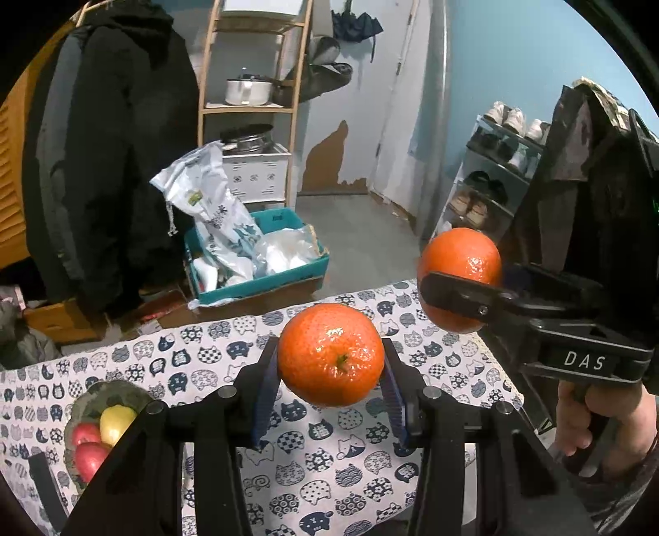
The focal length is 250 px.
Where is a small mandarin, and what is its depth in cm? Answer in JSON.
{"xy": [330, 355], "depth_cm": 8.8}
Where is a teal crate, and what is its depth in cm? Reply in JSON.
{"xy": [255, 264], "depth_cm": 61.5}
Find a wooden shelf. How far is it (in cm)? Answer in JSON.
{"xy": [247, 107], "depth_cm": 58.0}
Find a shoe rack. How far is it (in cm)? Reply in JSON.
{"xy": [486, 186], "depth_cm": 97.2}
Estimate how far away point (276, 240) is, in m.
0.624
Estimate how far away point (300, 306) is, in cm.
48.1
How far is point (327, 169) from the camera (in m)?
1.679
